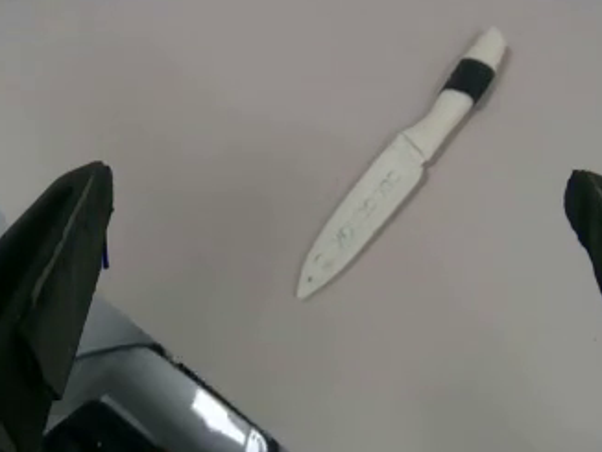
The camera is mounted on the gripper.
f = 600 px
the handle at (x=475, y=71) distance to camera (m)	0.34
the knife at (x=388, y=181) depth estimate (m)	0.33
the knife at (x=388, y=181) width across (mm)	26
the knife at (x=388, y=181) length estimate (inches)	7
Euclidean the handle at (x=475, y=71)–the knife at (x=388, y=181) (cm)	8
